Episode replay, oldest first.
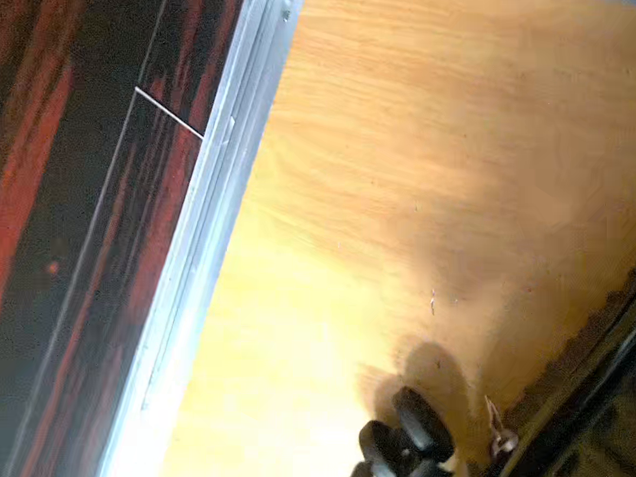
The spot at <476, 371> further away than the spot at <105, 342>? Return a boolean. False
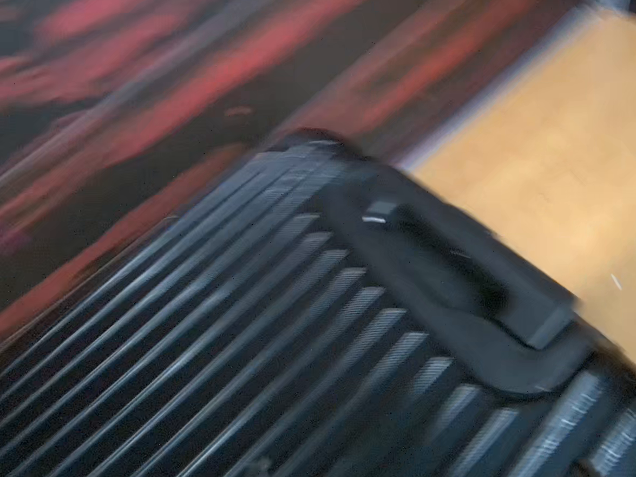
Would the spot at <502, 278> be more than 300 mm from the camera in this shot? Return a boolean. False
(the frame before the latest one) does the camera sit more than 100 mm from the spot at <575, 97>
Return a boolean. True
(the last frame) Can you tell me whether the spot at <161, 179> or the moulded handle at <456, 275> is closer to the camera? moulded handle at <456, 275>
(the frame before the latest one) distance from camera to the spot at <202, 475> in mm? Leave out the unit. 288
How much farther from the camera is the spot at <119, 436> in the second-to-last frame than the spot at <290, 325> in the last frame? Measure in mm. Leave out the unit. 110
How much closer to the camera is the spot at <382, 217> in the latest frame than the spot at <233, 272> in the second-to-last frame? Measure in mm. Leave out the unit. 78
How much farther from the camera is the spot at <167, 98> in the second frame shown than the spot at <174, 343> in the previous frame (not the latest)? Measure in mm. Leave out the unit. 62
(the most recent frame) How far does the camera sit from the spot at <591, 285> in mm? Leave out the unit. 336
